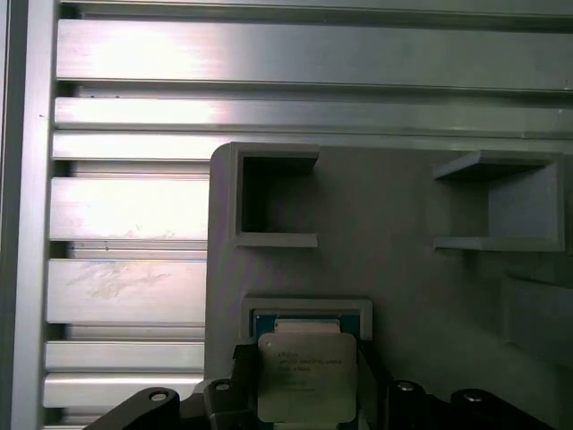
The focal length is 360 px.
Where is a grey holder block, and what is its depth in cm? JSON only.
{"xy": [514, 188], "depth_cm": 15.3}
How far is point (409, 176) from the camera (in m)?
0.171
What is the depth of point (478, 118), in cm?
18.2
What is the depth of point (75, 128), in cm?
17.6
